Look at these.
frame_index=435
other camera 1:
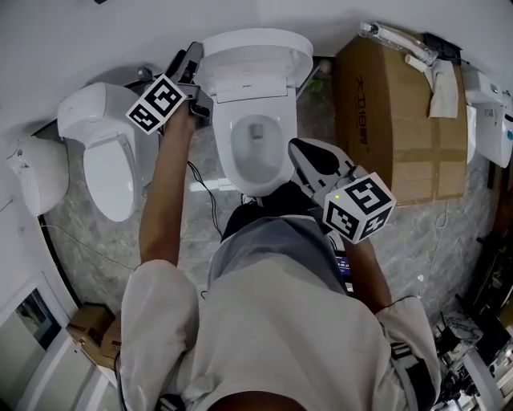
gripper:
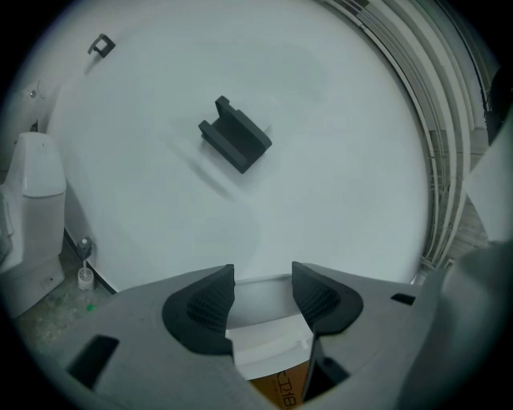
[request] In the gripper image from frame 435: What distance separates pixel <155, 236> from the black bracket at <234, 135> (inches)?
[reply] 16.1 inches
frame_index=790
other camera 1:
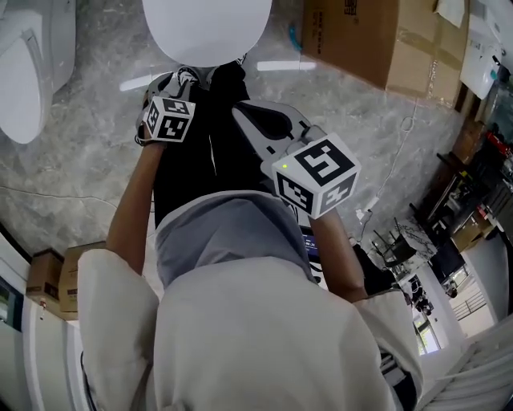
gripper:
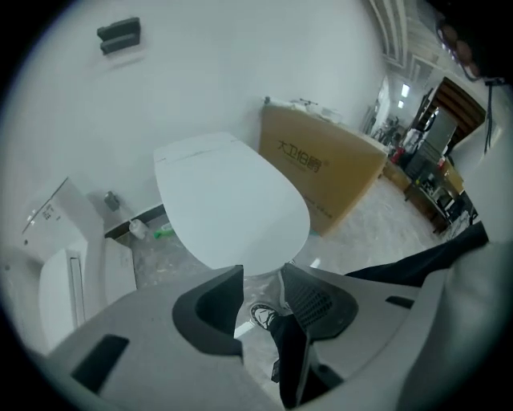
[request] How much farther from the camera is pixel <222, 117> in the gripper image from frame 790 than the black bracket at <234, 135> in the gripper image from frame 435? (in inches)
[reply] 13.2 inches
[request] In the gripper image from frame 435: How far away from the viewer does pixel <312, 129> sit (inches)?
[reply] 13.8 inches
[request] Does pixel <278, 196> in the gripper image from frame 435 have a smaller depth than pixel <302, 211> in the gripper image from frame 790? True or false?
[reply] false
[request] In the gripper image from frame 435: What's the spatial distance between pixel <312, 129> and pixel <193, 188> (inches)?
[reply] 16.7 inches
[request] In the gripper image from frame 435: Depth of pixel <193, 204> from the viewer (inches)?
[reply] 13.1 inches
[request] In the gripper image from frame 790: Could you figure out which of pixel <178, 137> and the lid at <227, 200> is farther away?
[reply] pixel <178, 137>
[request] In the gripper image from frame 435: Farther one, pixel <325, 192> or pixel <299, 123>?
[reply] pixel <325, 192>
